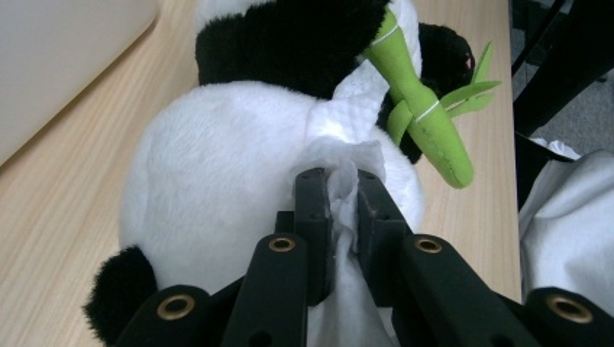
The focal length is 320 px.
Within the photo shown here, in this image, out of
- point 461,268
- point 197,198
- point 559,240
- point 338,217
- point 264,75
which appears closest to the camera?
point 461,268

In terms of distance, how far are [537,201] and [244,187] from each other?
0.35 m

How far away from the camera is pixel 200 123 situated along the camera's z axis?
0.12 metres

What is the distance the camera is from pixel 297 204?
0.266 ft

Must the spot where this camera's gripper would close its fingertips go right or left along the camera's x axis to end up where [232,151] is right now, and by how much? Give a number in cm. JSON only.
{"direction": "left", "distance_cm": 3.5}

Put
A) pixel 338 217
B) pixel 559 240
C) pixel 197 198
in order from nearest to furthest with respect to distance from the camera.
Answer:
pixel 338 217 → pixel 197 198 → pixel 559 240

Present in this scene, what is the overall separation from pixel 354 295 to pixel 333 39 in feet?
0.32

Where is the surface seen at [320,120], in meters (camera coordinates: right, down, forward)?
(0.005, -0.018, 0.108)

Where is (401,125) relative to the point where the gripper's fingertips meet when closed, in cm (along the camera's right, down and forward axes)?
(3.2, -2.9, 2.5)

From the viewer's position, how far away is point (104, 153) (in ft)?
0.71

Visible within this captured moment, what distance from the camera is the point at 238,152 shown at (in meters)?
0.11

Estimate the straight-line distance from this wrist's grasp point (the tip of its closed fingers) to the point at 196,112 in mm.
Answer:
59

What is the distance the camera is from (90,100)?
22.9 centimetres

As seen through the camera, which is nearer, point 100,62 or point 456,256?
point 456,256

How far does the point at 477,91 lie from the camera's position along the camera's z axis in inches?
5.36

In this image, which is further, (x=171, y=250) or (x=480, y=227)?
(x=480, y=227)

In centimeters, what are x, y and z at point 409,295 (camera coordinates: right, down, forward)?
(2.3, 2.7, 6.9)

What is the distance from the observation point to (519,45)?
3.915 ft

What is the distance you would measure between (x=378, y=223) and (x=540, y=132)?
4.181ft

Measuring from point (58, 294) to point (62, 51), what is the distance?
147 mm

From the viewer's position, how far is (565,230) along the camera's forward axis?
0.28 meters

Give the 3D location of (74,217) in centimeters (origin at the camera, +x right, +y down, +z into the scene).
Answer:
(-14.9, 2.8, 19.9)

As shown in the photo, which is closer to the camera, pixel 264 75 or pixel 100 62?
pixel 264 75

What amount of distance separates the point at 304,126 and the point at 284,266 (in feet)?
0.19

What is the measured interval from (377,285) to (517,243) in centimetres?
19.4

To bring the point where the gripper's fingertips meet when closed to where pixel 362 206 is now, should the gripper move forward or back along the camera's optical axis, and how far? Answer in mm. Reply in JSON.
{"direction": "back", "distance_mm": 30}

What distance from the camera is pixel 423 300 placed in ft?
0.19
